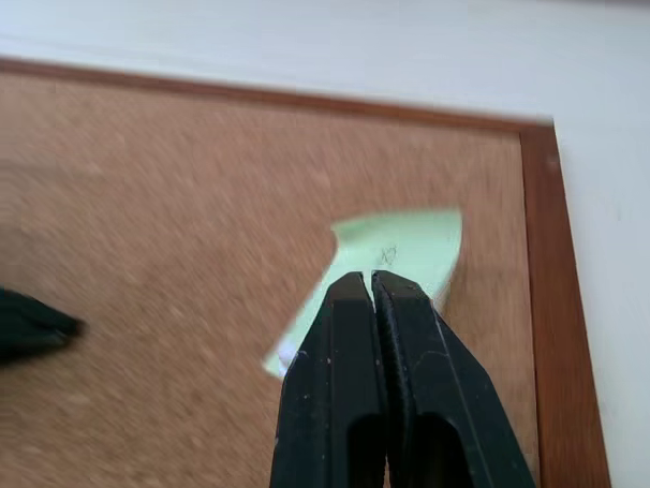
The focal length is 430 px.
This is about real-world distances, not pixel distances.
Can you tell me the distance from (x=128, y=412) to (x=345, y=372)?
10.1 centimetres

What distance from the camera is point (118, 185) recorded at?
0.687 ft

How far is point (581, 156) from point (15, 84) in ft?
1.212

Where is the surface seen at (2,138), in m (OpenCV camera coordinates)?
(-0.186, -0.061, 0.240)

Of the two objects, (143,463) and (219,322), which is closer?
(143,463)

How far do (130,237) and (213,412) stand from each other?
92mm

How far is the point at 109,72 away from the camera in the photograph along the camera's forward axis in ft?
0.959

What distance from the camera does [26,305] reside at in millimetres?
150

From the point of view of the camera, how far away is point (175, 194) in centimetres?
20.3

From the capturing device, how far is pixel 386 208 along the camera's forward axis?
19.5 cm

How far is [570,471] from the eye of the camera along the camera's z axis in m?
0.117

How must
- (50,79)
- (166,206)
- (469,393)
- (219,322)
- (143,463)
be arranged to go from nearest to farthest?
(469,393)
(143,463)
(219,322)
(166,206)
(50,79)

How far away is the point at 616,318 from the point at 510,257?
0.047 meters

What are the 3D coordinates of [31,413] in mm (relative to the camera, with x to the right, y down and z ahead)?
(-94, 55, 133)

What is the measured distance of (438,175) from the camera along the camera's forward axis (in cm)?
21.1

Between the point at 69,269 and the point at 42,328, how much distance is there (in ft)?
0.107

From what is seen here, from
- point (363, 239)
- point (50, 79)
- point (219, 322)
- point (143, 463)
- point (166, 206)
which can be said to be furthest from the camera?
point (50, 79)

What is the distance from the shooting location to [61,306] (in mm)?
160

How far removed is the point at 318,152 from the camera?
22.4 centimetres

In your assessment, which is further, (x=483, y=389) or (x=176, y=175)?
(x=176, y=175)

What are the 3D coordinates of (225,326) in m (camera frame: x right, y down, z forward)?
(-0.036, 0.030, 0.153)

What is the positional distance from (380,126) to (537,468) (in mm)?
183

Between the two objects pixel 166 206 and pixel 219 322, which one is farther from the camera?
pixel 166 206
